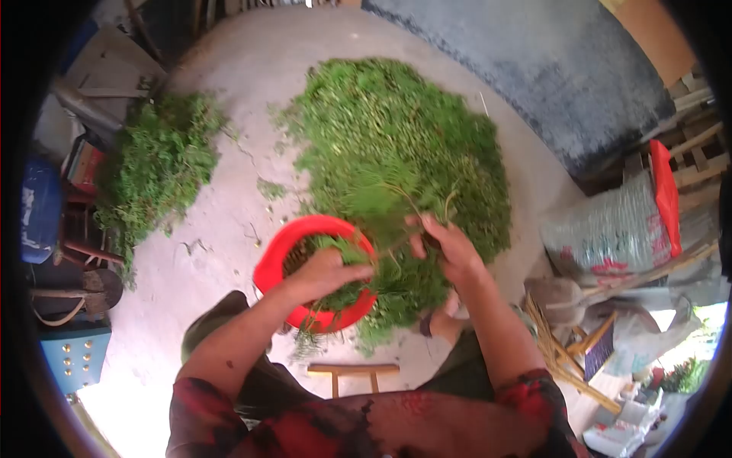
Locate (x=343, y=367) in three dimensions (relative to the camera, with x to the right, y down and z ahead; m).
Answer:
(-0.130, 0.500, 0.708)

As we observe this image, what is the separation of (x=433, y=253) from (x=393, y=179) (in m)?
0.136

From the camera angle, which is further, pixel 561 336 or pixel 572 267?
pixel 561 336

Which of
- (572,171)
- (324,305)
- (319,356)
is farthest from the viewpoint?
(572,171)

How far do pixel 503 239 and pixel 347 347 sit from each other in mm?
755

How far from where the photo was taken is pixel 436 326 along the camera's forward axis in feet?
2.251

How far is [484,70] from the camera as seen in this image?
1070 mm

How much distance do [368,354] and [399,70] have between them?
1.216 m

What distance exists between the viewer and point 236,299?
41.1cm

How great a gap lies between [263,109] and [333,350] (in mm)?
1006

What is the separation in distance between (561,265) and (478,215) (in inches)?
19.87

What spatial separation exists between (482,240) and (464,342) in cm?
52.4

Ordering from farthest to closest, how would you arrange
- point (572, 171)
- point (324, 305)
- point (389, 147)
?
point (572, 171) → point (389, 147) → point (324, 305)

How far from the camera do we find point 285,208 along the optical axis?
2.537 ft

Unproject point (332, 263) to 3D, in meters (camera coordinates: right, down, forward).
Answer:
(-0.067, 0.053, 0.324)

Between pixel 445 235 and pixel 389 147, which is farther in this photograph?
pixel 389 147

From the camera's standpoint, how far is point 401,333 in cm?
75.3

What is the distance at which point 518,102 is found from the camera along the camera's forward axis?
41.79 inches

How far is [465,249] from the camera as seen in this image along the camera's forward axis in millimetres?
332

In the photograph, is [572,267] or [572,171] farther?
[572,171]

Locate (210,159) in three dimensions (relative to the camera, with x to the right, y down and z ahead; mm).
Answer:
(-688, -268, 743)

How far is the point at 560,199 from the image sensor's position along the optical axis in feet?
3.429

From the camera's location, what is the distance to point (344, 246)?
0.324 meters
